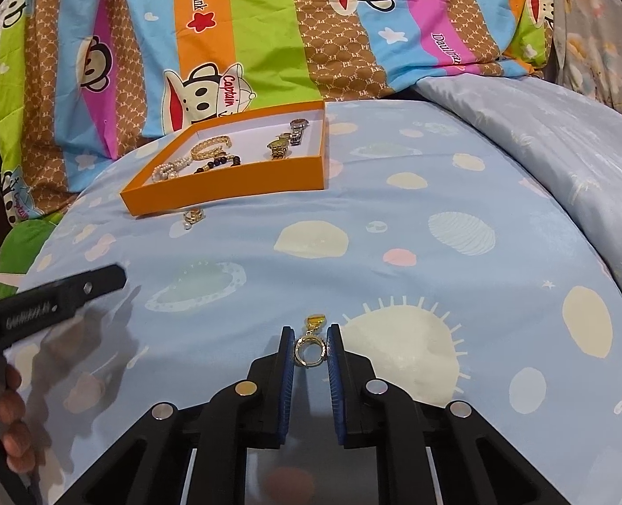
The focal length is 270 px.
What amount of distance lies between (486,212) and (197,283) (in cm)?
21.8

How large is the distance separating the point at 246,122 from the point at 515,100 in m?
0.46

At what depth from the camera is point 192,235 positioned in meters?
0.21

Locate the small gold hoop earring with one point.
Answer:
(309,350)

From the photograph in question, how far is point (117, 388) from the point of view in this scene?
0.12m

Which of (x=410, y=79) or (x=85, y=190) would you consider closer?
(x=85, y=190)

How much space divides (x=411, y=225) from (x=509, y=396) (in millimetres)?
126

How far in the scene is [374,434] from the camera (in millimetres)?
62

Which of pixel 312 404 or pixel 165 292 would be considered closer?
pixel 312 404

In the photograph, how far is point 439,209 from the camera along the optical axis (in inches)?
7.43

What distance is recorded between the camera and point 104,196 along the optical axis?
32.4 cm

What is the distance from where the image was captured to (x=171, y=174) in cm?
29.0

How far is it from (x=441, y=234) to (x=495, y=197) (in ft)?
0.27

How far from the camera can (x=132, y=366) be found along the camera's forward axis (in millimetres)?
130

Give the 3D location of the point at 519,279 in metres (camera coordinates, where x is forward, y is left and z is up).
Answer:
(0.134, -0.129, -0.014)

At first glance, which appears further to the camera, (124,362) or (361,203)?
(361,203)

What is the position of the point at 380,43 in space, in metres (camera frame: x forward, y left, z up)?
(0.461, -0.150, 0.463)

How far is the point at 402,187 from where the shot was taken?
21.4 cm
